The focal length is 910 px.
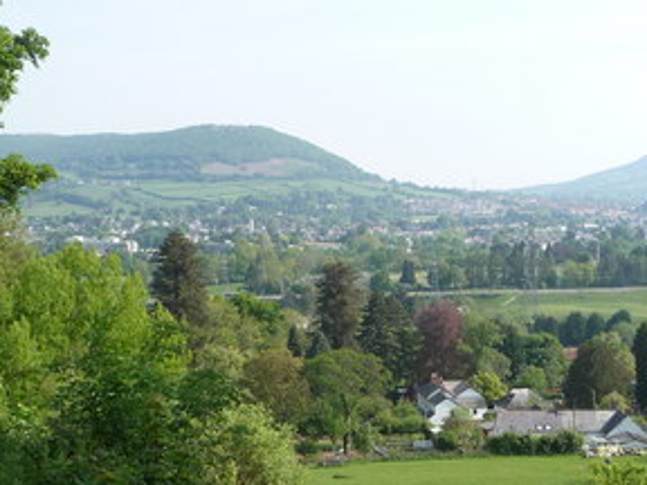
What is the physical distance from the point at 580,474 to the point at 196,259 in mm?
37746

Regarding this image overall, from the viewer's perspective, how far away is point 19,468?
35.2ft

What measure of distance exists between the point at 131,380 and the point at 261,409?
12485mm

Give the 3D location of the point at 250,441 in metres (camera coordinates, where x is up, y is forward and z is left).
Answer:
(-4.55, 20.63, 1.66)

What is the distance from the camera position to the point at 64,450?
1170 cm

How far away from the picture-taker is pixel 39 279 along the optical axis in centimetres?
3702

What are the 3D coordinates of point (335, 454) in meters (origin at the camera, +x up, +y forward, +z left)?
(-17.60, 74.19, -1.02)

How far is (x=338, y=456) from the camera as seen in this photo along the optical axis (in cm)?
7293

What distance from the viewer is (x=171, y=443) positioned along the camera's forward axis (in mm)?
11977

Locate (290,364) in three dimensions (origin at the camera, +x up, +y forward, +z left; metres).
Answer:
(-10.37, 76.45, 2.69)

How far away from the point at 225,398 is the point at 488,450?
65527 millimetres

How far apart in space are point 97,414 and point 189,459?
140 cm

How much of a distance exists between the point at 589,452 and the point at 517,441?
6104 mm

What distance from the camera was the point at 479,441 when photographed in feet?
249

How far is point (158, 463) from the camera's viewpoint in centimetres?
1160

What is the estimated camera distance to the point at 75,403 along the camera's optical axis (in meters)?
12.4

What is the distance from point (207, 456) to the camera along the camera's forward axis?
44.5ft
